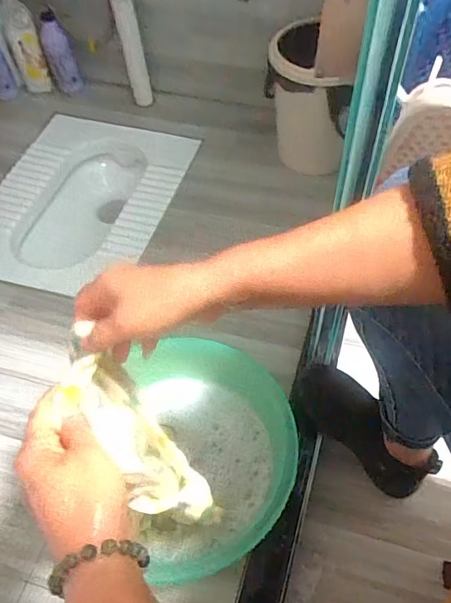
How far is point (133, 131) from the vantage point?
51.45 inches

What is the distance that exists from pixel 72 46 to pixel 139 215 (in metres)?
0.543

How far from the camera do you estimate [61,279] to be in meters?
1.012

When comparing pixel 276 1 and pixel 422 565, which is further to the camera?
pixel 276 1

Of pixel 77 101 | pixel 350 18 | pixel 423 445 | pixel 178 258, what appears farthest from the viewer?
pixel 77 101

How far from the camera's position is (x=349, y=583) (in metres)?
0.621

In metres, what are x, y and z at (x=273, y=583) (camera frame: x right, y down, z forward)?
(0.070, 0.412, 0.627)

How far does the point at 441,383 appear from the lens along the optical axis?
1.265 feet

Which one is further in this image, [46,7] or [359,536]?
[46,7]

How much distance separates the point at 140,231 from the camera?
3.657ft

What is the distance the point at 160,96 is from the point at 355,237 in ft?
3.937

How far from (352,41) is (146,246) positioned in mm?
562

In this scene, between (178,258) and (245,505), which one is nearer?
(245,505)

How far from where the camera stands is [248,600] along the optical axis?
614 millimetres

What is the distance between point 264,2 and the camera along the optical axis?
3.717ft

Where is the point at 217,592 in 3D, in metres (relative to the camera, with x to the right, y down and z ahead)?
(-0.012, 0.425, 0.630)

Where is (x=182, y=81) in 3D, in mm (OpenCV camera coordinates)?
(-110, -577, 1339)

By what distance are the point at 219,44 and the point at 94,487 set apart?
1231mm

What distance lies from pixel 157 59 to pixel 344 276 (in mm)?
1186

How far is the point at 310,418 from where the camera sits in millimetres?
721

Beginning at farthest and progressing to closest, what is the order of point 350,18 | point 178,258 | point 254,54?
point 254,54
point 178,258
point 350,18

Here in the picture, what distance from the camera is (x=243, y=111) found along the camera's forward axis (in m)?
1.341

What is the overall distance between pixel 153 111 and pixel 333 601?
1.282 meters
